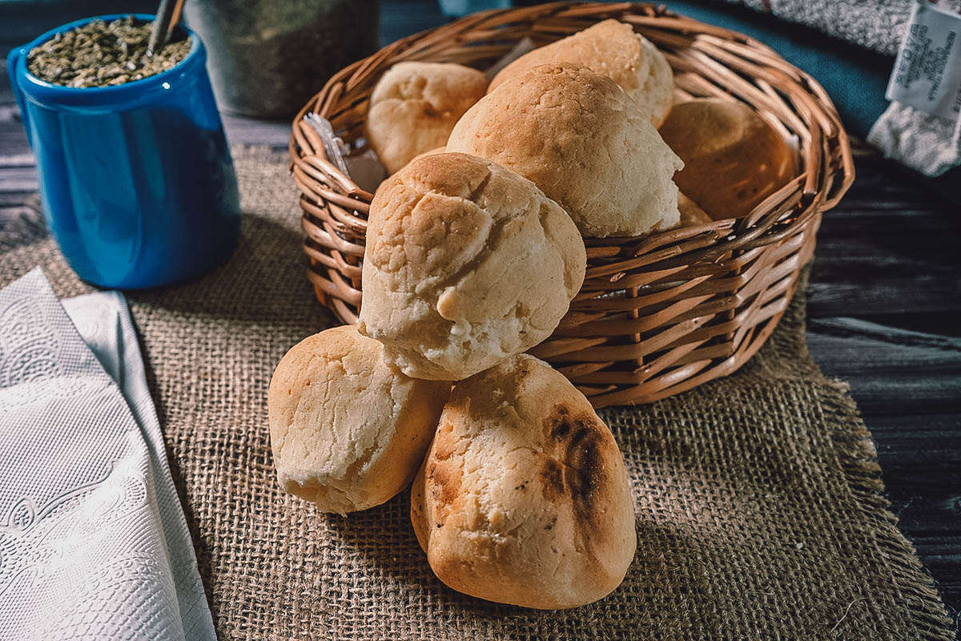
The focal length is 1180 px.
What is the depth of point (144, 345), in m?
0.418
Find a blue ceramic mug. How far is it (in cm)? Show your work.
Location: (133, 170)
Opposite edges: (44, 34), (198, 272)
Apparent size = √((198 − 44)² + (272 − 34)²) = 283 px
Actual size ≈ 9.9 cm
Depth = focal length × actual size / apparent size = 1180 × 9.9 / 283 = 41.3 cm
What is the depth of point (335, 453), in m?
0.323
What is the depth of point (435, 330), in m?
0.303
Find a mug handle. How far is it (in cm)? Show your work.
Location: (16, 86)
Opposite edges: (13, 48), (30, 146)
Apparent size = √((30 − 13)² + (146 − 48)²) = 99 px
Actual size ≈ 3.5 cm
Depth = focal length × actual size / apparent size = 1180 × 3.5 / 99 = 41.7 cm
